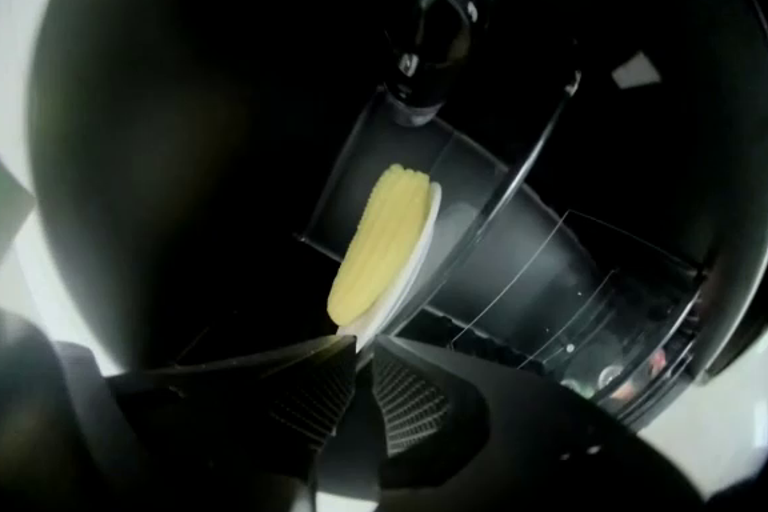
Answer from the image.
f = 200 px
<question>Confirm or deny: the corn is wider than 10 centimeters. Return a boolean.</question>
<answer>False</answer>
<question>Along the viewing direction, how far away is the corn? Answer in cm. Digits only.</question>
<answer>13.5</answer>
